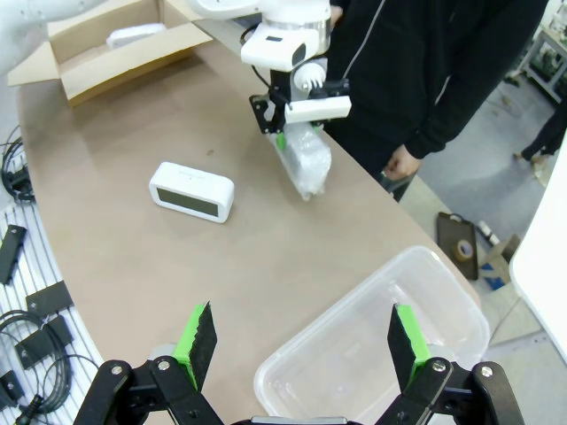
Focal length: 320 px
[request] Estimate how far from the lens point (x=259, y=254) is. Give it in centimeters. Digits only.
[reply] 52.9
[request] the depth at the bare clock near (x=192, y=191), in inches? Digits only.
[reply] 19.2
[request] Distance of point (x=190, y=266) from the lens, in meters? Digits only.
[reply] 0.502
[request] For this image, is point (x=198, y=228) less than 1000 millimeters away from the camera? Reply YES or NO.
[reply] YES.
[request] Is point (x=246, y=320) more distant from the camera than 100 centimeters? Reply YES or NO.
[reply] NO.
